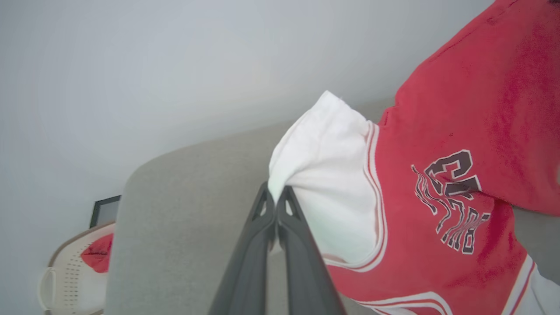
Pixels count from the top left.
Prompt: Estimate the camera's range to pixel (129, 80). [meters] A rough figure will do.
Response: 0.45

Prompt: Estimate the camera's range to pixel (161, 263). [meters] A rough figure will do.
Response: 0.32

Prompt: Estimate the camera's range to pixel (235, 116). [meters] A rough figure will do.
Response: 0.60

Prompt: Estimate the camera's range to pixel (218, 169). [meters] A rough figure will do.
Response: 0.40

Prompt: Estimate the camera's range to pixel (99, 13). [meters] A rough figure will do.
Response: 0.35

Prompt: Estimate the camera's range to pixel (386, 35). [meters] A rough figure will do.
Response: 0.49

